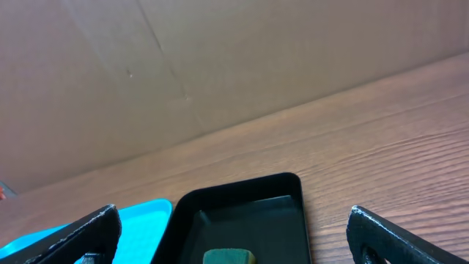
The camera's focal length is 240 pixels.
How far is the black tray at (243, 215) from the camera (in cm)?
33.5
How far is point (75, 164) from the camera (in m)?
0.738
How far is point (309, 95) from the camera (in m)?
0.600
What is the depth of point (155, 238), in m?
0.371
